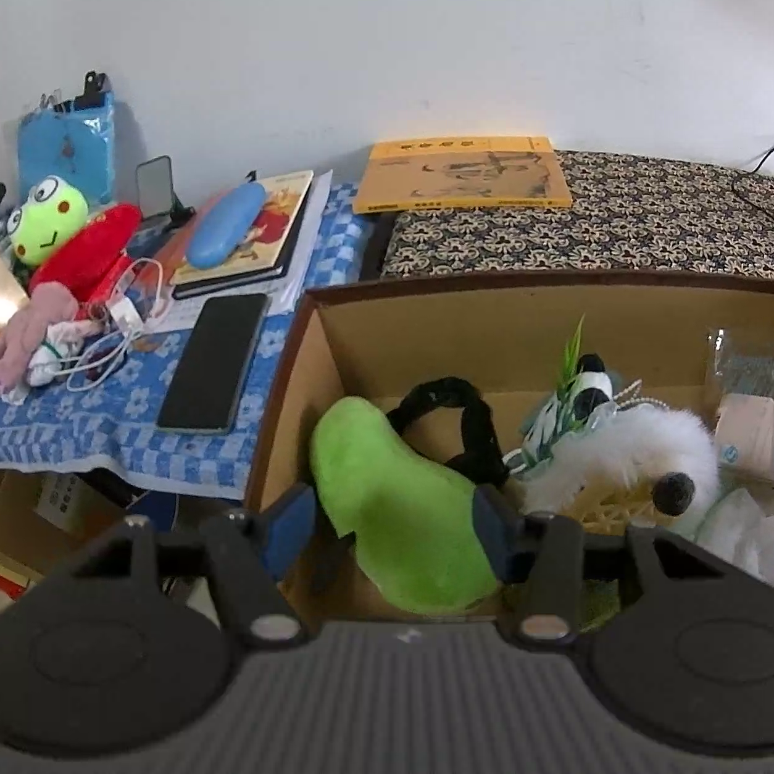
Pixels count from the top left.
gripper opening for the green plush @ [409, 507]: 0.059 m
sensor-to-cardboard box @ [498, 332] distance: 0.287 m
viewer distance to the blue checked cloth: 0.382 m
